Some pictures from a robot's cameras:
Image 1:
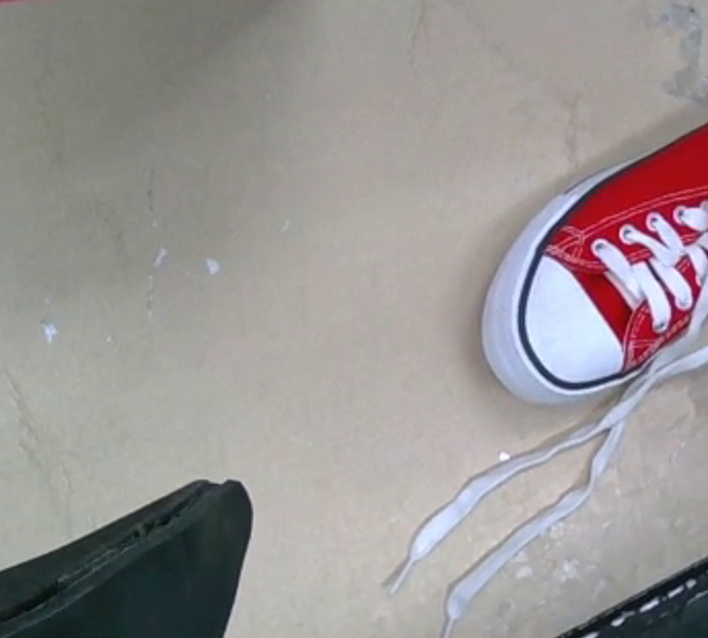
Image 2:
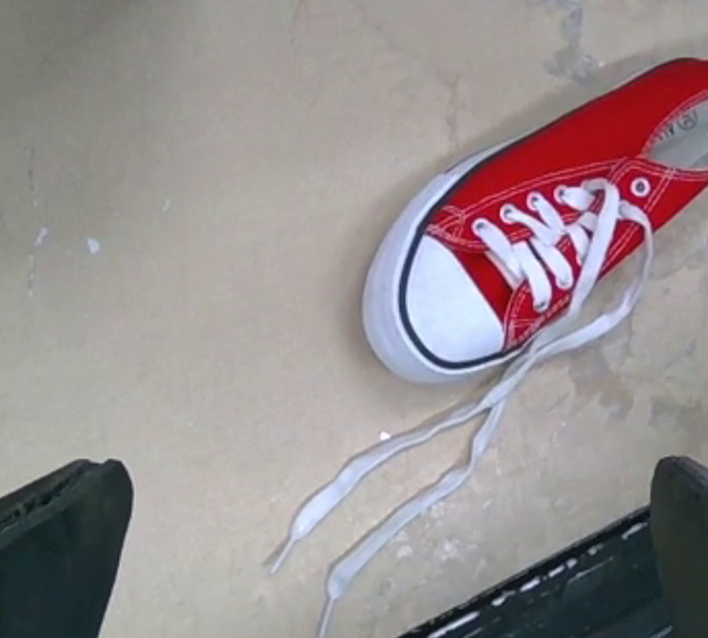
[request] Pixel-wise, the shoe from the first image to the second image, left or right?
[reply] Left
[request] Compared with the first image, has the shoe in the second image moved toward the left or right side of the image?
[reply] Left
